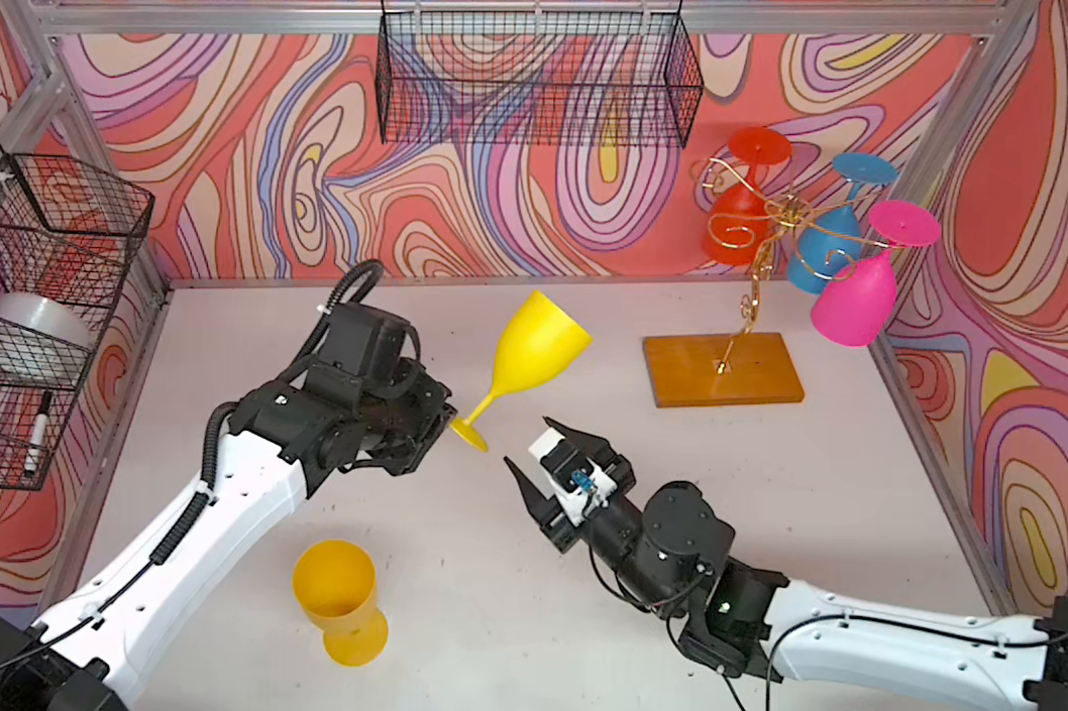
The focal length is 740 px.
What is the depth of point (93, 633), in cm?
42.1
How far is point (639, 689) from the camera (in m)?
0.826
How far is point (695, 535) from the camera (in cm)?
56.9
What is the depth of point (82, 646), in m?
0.415
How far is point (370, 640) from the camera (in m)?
0.859
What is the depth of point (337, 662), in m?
0.840
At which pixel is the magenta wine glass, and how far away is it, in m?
(840, 315), 0.935 m
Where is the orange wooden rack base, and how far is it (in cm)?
(729, 368), 110.3 cm
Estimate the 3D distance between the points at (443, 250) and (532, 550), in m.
0.537
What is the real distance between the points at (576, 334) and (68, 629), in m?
0.507
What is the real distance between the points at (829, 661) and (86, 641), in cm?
49.8
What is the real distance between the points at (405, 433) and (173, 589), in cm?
27.2
